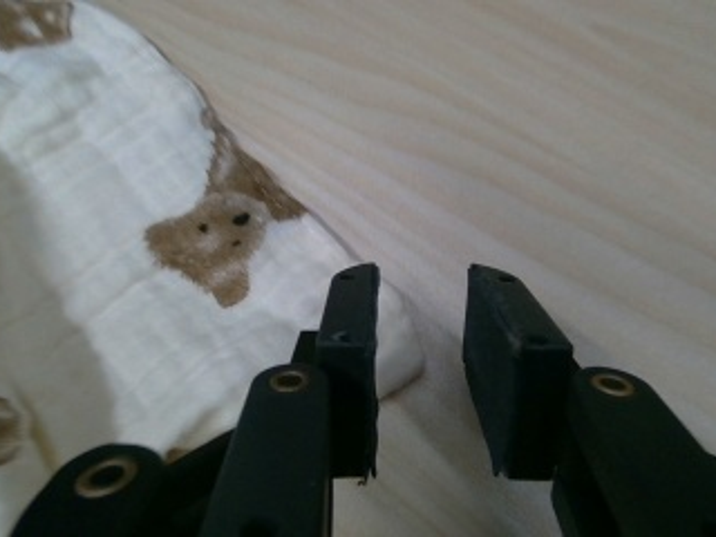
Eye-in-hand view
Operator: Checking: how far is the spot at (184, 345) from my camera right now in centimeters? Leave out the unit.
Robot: 13.2
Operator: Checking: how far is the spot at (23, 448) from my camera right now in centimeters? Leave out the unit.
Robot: 11.5
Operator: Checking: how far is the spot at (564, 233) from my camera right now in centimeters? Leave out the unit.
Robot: 13.4
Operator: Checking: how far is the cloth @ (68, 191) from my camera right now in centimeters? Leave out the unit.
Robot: 15.8
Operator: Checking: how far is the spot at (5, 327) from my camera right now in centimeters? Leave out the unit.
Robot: 13.9
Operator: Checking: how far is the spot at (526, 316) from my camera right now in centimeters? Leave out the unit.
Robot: 7.7
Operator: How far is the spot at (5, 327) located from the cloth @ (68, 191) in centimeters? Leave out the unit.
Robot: 4.6
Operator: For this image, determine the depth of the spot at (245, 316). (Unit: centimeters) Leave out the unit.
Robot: 13.4
